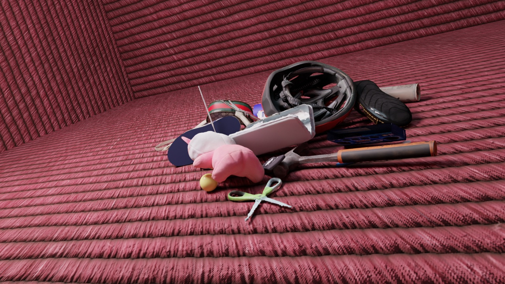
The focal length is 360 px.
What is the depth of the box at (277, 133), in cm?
88.1
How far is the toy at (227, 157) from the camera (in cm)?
83.4
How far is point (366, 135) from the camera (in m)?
0.792
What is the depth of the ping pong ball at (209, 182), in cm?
81.3
